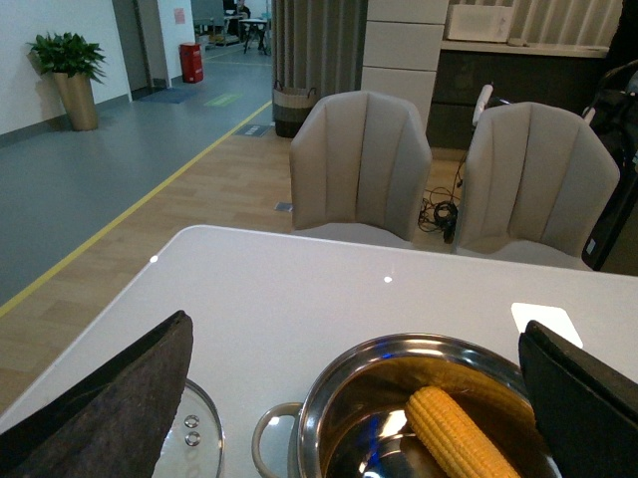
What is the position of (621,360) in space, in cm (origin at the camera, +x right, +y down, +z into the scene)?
(43.9, 16.6, 57.0)

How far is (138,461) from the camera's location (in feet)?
0.253

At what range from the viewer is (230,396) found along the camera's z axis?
507mm

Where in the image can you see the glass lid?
[200, 438]

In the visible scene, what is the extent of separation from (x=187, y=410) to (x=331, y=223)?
1.107 m

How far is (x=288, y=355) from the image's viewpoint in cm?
57.1

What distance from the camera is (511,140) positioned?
50.52 inches

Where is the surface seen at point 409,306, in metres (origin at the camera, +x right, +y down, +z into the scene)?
(0.153, 0.101, 0.666)

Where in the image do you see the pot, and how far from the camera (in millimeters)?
(324,399), 348 millimeters

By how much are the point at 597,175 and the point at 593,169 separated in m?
0.022

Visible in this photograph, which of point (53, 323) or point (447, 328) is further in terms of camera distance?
point (53, 323)

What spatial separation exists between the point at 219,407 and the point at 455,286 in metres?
0.447

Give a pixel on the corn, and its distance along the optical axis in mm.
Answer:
[459, 438], 362 mm

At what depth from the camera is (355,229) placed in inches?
58.66

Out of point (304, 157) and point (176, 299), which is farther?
point (304, 157)

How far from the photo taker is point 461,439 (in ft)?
1.183

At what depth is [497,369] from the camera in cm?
37.5

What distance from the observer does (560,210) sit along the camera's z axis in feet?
4.367

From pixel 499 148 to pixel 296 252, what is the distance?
865mm

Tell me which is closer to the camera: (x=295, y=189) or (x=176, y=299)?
(x=176, y=299)
